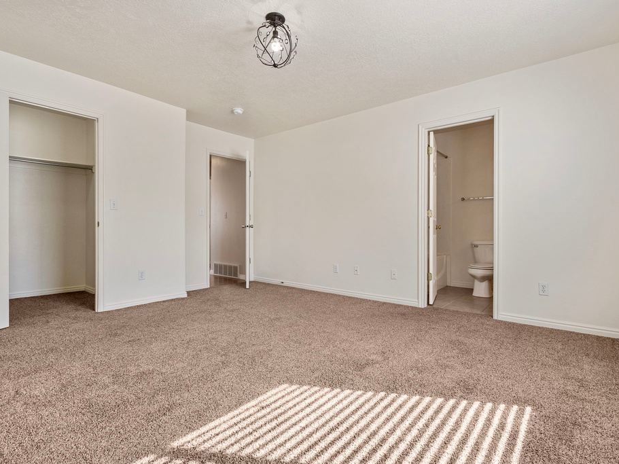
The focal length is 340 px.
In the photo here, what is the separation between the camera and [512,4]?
7.07 feet

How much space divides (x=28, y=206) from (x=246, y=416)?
4.48m

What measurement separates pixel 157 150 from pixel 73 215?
1806 mm

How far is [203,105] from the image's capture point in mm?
4064

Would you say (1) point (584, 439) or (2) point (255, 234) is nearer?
(1) point (584, 439)

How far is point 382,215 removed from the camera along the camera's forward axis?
399 cm

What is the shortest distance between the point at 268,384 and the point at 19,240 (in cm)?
425

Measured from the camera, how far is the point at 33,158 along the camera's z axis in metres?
4.11

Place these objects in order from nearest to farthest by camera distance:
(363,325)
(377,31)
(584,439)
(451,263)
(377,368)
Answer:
(584,439), (377,368), (377,31), (363,325), (451,263)

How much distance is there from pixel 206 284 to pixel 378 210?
271 centimetres

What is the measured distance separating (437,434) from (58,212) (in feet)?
17.0

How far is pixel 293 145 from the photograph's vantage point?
16.3 ft

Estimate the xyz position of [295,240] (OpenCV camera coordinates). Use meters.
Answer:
(-0.20, 0.12, 4.96)

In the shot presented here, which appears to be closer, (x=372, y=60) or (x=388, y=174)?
(x=372, y=60)

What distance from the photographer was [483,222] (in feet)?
16.1

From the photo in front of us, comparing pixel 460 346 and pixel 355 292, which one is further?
pixel 355 292

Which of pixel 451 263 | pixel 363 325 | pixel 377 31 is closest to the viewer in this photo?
pixel 377 31

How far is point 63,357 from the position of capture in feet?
7.56

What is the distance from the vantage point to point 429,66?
3022mm

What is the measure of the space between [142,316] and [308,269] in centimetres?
219

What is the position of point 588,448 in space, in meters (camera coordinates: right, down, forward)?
(1.10, 0.85, 1.28)

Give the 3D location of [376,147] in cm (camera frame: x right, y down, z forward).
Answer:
(82, -102, 404)

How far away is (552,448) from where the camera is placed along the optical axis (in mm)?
1284
